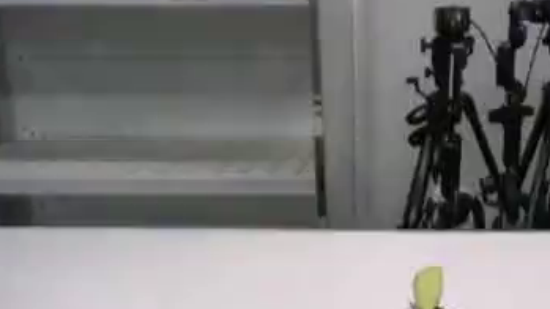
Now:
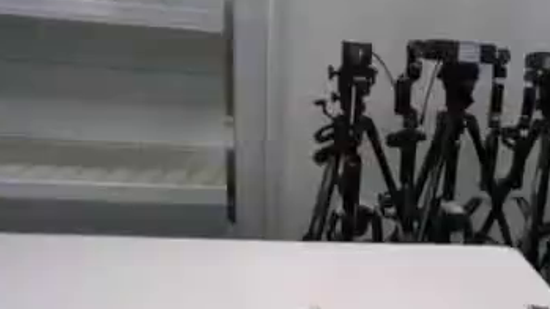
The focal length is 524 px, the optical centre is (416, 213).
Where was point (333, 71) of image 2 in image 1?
[425, 43]
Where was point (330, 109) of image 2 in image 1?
[422, 87]
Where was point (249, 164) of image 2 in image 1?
[338, 151]
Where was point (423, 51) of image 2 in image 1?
[527, 12]
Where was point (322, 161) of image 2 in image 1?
[416, 143]
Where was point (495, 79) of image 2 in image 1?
out of view
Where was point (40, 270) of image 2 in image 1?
[110, 271]
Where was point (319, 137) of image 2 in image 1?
[411, 119]
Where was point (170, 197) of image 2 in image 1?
[259, 189]
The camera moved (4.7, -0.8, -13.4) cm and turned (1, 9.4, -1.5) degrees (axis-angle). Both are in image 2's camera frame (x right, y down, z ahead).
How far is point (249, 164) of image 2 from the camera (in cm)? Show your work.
In image 1: (338, 151)
Lens distortion: small
With the camera's turn undone = (338, 151) rotated by (-1, -9.4, 1.5) degrees = (249, 155)
Parallax in y = 155 - 164 = -9 px, too small to triangulate
Depth: about 123.1 cm
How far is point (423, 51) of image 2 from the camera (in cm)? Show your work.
In image 1: (527, 12)
Lens distortion: small
With the camera's turn undone = (527, 12) rotated by (-1, -9.4, 1.5) degrees = (444, 28)
Parallax in y = 28 - 51 = -23 px
Pixels from centre = 28 - 213 = -185 px
Depth = (focal length * move down - pixels from centre * move ahead) / parallax = (524 * (-0.8) - (-185) * (-13.4)) / (-23) = (-419.2 - 2479) / (-23) = -2898.2 / (-23) = 126.0 cm
